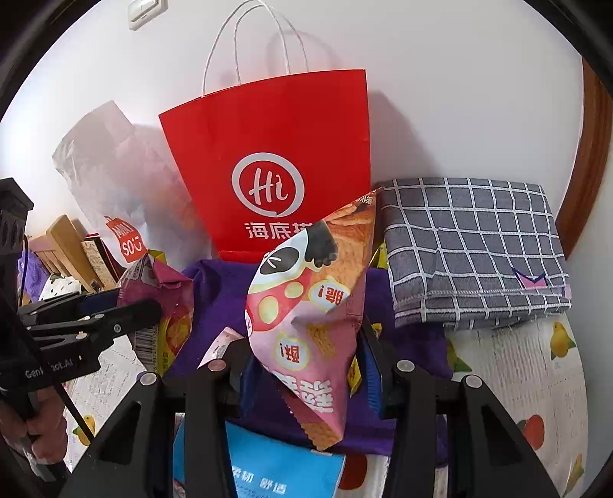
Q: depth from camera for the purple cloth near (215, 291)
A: About 338 millimetres.
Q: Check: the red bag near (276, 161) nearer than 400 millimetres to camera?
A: Yes.
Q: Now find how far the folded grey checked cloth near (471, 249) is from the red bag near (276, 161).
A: Roughly 272 millimetres in a straight line.
